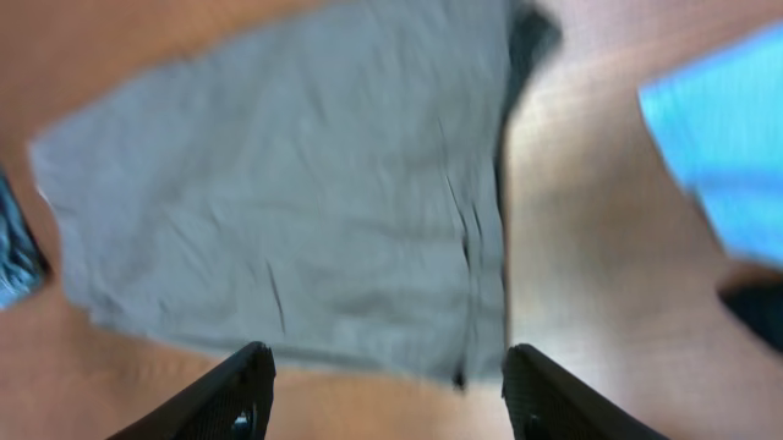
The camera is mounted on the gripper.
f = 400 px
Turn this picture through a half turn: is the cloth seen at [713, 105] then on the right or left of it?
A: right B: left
B
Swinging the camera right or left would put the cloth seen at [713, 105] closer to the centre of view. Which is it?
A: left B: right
B
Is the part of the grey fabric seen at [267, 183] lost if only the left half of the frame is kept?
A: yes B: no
B
